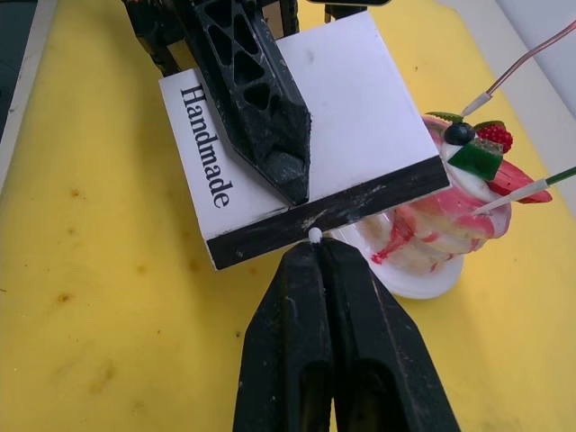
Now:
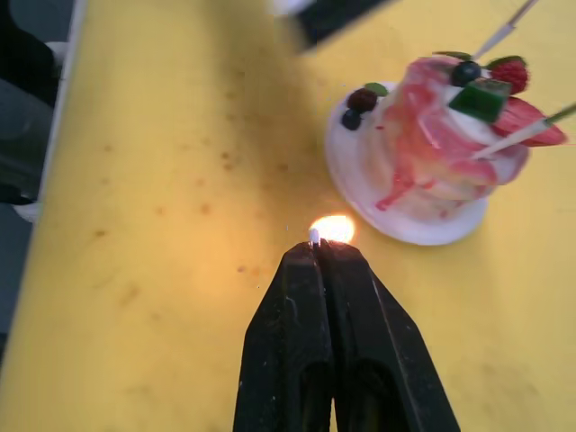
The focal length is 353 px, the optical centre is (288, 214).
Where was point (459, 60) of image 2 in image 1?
[447, 121]
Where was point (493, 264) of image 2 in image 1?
[472, 314]
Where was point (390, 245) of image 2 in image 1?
hidden
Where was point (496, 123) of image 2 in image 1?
[493, 181]
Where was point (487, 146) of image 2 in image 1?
[487, 202]
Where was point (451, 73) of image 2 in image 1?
[443, 132]
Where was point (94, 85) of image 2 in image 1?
[60, 117]
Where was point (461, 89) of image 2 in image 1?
[459, 147]
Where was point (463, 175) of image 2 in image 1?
[464, 229]
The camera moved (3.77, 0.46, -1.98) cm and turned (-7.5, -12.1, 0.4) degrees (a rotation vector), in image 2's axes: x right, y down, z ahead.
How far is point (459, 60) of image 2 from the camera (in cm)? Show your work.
Same point in image 1: (447, 121)
Lens distortion: small
With the camera's turn undone = (447, 121) rotated by (7.5, 12.1, -0.4) degrees = (558, 51)
Parallax in x = 558 - 459 = 99 px
Pixels from centre = 558 - 288 = 270 px
Depth = (focal length · move right - pixels from centre · move ahead) / parallax = (353 · 3.77 - 270 · (-1.98)) / 99 = (1330.81 - (-534.6)) / 99 = 1865.41 / 99 = 18.8 cm
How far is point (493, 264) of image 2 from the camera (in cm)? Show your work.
Same point in image 1: (472, 314)
Lens distortion: small
With the camera's turn undone = (472, 314) rotated by (7.5, 12.1, -0.4) degrees = (573, 275)
Parallax in x = 573 - 493 = 80 px
Pixels from centre = 573 - 288 = 285 px
Depth = (focal length · move right - pixels from centre · move ahead) / parallax = (353 · 3.77 - 285 · (-1.98)) / 80 = (1330.81 - (-564.3)) / 80 = 1895.11 / 80 = 23.7 cm
